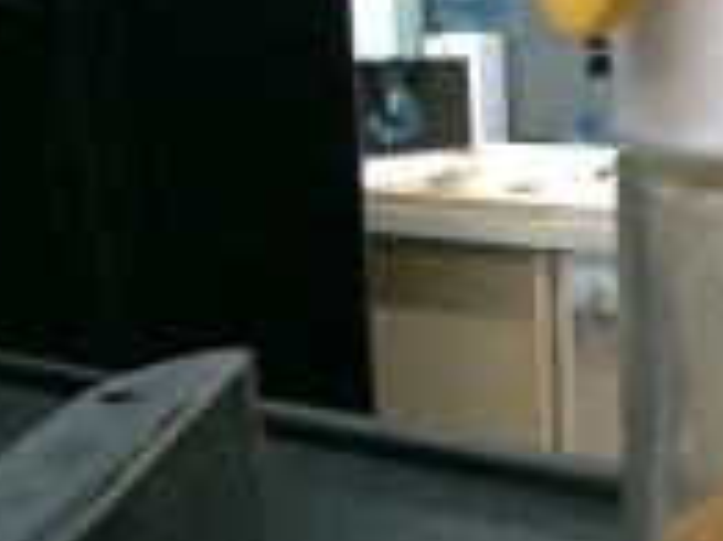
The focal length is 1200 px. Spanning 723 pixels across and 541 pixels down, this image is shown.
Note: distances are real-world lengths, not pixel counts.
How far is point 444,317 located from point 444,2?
3505 mm

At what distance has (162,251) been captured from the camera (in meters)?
1.44

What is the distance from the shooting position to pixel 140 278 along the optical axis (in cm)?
141.6

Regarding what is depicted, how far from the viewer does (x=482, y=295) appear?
1.84 metres

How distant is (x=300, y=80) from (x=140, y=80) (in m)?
0.24

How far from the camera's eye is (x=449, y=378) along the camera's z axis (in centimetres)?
193.8

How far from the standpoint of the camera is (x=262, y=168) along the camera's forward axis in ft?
5.09

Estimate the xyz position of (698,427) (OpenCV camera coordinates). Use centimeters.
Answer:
(3.5, 1.6, 12.1)

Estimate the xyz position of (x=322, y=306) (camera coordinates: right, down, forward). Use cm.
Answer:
(-4.2, 4.8, 165.7)

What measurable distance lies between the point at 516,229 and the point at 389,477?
5.006 feet

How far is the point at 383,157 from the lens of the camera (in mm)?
2248

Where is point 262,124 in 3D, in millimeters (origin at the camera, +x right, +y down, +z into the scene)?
(-109, -176, 1548)

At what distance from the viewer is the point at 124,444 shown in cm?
8.7

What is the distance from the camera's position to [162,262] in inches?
56.88

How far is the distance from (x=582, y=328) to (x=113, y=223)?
2.212 feet

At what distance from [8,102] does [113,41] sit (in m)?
0.12

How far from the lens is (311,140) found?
1.62m
